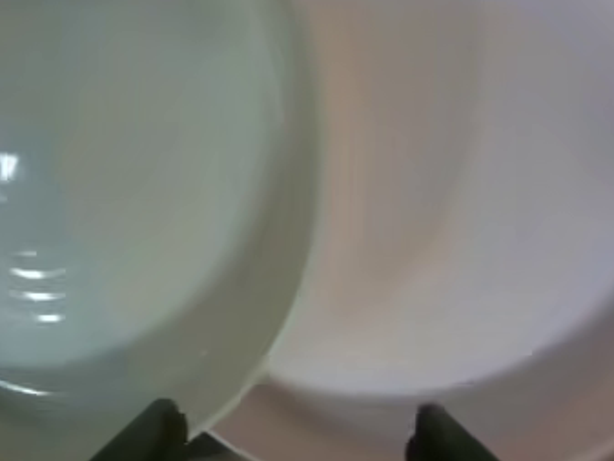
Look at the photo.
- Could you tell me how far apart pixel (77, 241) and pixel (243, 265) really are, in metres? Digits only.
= 0.052
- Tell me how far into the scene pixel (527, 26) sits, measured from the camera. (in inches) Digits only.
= 6.5
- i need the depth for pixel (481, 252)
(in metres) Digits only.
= 0.179
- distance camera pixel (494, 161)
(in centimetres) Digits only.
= 17.4
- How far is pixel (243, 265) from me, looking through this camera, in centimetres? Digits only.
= 18.1
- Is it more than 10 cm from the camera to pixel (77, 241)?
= Yes
